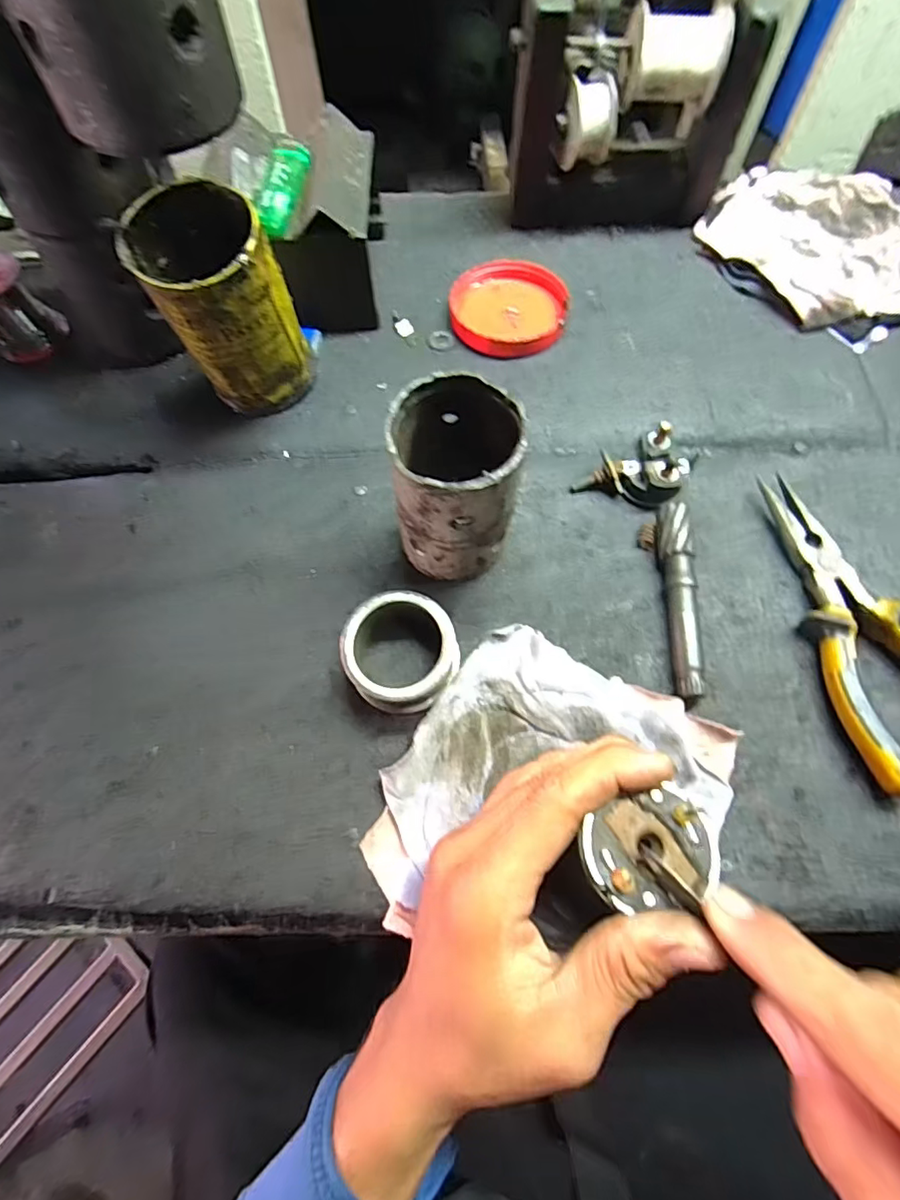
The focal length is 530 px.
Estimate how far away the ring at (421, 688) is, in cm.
30.1
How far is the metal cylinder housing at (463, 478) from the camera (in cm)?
29.8
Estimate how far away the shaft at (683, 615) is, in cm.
31.7
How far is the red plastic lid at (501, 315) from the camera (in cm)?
41.2
